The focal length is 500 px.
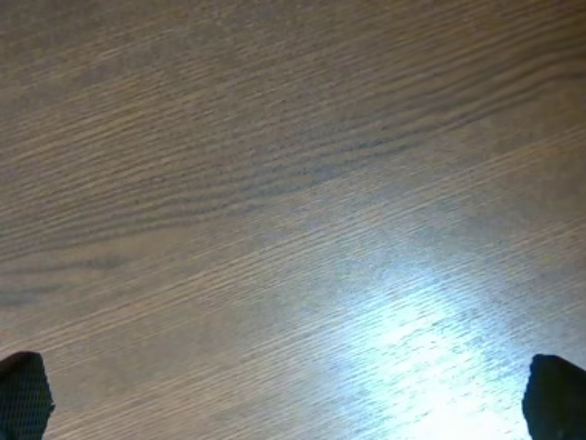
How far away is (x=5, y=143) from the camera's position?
0.229 meters

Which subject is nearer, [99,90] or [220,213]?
[99,90]

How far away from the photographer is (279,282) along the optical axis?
26.6 centimetres

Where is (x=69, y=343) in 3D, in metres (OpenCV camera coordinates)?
(-0.114, 0.063, 0.254)

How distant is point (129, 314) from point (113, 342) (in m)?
0.017

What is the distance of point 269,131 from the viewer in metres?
0.249

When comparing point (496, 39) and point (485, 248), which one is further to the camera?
point (485, 248)

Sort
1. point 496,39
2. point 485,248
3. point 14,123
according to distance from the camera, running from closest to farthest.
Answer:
point 14,123
point 496,39
point 485,248

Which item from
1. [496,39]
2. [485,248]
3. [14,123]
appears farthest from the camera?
[485,248]

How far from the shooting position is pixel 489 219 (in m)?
0.280

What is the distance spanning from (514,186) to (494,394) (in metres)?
0.126

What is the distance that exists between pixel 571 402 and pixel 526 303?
9.16 inches

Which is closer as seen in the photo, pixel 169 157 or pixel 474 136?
pixel 169 157

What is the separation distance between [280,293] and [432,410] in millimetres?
119

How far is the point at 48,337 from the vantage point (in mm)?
252

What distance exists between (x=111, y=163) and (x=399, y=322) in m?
0.176

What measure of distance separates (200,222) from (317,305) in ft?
0.255

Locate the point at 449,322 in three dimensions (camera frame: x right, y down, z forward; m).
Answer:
(0.089, 0.058, 0.289)

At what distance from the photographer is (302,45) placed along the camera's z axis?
243mm

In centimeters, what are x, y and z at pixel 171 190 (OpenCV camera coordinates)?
(-6.1, -1.5, 24.7)

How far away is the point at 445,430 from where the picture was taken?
0.305 m

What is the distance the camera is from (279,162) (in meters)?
0.253

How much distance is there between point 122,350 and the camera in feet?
0.852
